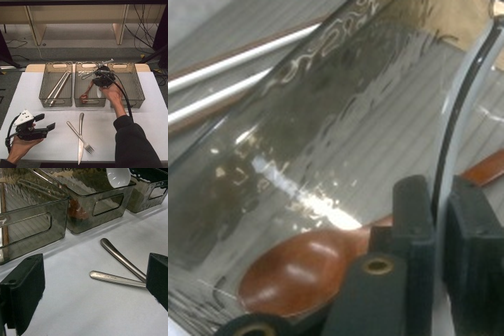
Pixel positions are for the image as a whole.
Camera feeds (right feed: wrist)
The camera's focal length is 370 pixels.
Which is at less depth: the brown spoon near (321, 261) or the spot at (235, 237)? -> The brown spoon near (321, 261)
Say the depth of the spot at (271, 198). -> 243 mm
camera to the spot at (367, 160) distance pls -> 250 mm
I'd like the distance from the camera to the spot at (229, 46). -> 318 mm
